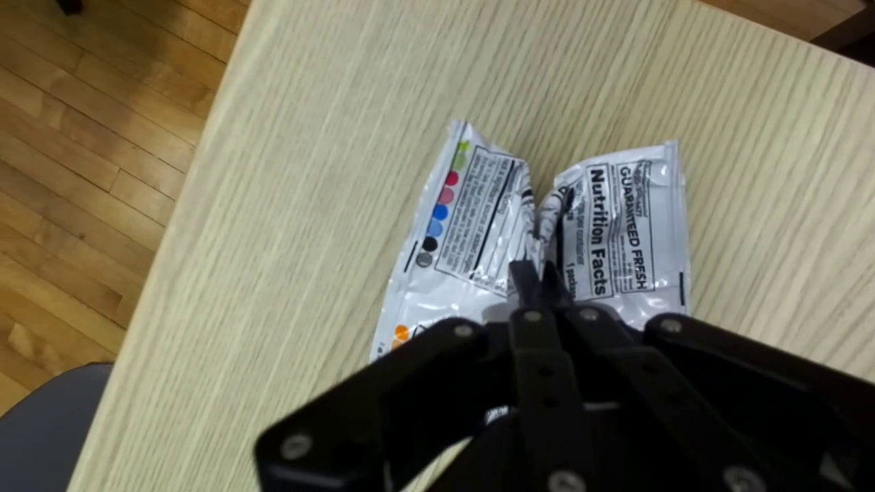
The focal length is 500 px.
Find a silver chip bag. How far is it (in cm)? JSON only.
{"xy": [621, 241], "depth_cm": 18.0}
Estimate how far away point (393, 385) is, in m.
0.100
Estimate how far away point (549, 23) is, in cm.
20.7
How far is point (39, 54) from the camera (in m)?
1.042
